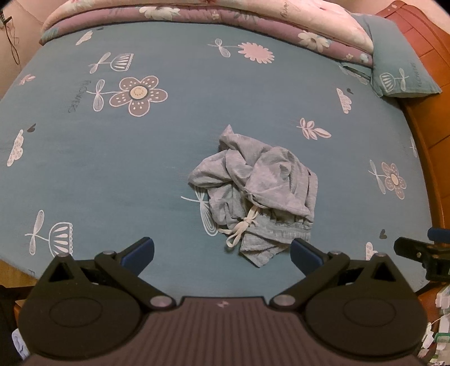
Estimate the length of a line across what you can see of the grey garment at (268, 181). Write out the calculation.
Physical size: about 20.6 cm
Opposite edges: (227, 227), (294, 154)
Size in pixels = sqrt((294 - 227)^2 + (227 - 154)^2) = 99 px
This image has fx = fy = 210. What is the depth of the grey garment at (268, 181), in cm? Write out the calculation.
Distance from the camera = focal length * physical size / size in pixels = 210 * 20.6 / 99 = 43.7 cm
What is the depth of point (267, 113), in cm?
57.0
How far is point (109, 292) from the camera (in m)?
0.06
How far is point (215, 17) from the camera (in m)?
0.69
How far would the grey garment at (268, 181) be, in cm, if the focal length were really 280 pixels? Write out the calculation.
Distance from the camera = focal length * physical size / size in pixels = 280 * 20.6 / 99 = 58.3 cm
